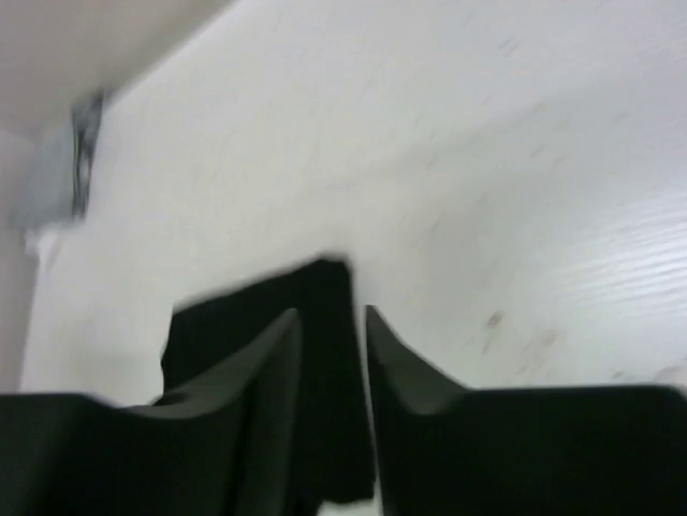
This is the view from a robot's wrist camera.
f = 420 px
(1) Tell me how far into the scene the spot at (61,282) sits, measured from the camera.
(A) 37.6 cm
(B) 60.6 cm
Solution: (B) 60.6 cm
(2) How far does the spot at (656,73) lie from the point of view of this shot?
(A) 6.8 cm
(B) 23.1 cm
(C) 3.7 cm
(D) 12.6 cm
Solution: (B) 23.1 cm
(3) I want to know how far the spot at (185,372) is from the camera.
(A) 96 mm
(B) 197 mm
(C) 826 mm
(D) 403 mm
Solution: (D) 403 mm
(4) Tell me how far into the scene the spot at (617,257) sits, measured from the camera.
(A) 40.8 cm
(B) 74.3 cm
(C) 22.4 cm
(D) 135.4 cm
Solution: (C) 22.4 cm
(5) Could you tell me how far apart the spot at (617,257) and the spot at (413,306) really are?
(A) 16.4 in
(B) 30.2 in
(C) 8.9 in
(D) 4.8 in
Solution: (D) 4.8 in
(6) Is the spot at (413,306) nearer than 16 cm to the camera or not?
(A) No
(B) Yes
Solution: (A) No
